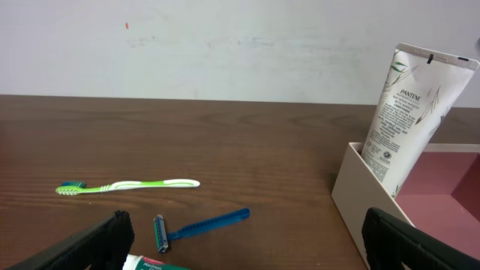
Query: Please say if the toothbrush @ (72, 187) is on the left or right of the tool.
Result: left
Query: how far left right up down to get on the blue razor
I need it in centimeters.
Result: left 4.1 cm, then down 15.2 cm
Query: The blue razor — how far ahead of the fingertips along the approach axis in centimeters?
Result: roughly 14.3 cm
Query: How far must the end effector move forward until its tips are level with the toothbrush @ (72, 187) in centimeters?
Result: roughly 19.3 cm
